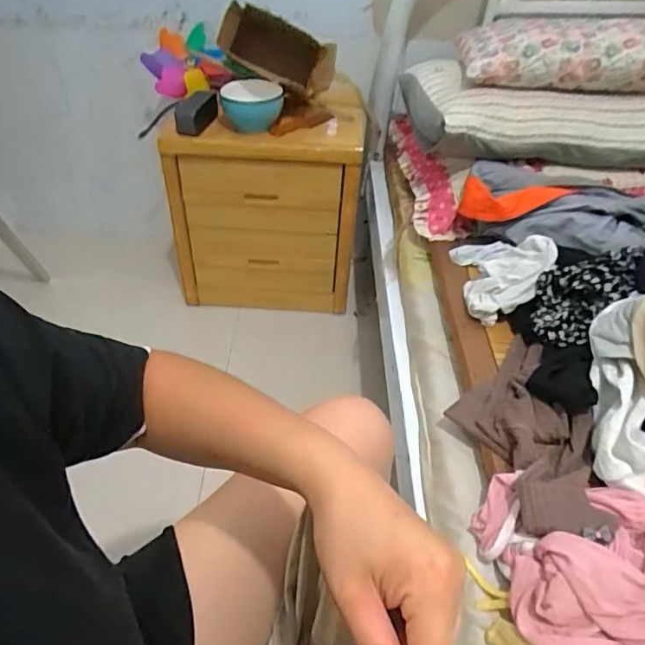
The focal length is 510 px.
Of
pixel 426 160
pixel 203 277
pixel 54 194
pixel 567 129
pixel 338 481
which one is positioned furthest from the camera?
pixel 54 194

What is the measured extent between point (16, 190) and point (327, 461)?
1886 millimetres

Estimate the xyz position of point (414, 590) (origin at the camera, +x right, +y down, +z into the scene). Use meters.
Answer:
(0.045, 0.131, 0.246)

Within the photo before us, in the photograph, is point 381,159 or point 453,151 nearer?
point 453,151

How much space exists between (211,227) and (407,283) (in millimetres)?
519

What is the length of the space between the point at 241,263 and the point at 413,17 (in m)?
0.733

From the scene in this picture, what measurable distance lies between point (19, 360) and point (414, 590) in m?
0.242

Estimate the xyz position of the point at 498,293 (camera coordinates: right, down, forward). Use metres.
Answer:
(0.273, -0.045, 0.811)

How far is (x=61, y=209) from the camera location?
178.4cm

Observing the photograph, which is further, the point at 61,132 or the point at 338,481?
the point at 61,132

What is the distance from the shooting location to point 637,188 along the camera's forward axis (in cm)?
103.9

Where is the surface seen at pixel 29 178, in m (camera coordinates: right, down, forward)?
(-1.004, -0.490, 1.721)

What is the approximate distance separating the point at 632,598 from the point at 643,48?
92.0 centimetres

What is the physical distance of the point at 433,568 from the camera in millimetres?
247

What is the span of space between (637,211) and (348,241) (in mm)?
602

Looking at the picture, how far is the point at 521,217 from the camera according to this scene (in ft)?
3.047

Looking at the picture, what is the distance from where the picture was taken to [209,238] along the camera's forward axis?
126.0 centimetres

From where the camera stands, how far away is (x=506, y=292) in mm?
808

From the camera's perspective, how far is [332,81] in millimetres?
1163

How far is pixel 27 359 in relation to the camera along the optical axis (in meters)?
0.286

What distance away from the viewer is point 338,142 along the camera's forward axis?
44.69 inches

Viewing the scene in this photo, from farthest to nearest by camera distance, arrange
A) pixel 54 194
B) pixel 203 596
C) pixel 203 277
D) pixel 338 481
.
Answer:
pixel 54 194, pixel 203 277, pixel 203 596, pixel 338 481

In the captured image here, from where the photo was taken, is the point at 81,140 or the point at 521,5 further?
the point at 81,140
